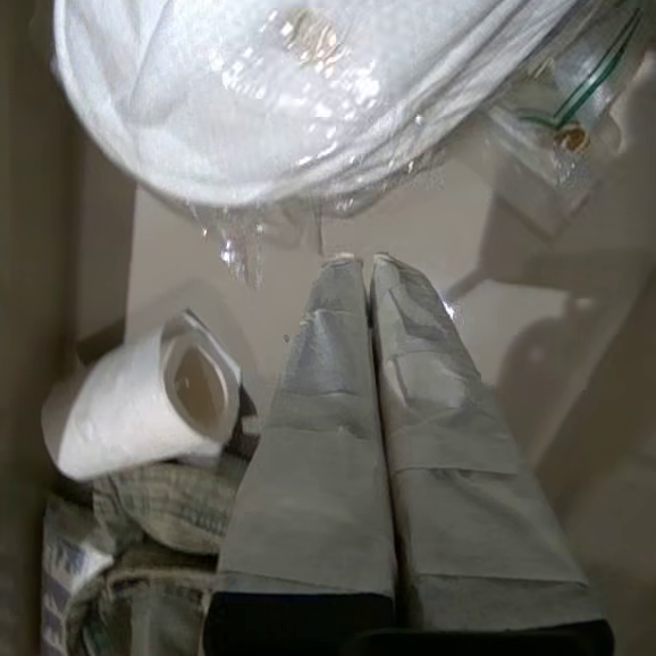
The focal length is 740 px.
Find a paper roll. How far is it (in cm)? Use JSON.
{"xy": [150, 413], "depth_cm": 36.9}
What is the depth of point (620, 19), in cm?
23.5
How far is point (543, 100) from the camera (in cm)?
26.1
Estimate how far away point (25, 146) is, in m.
0.30
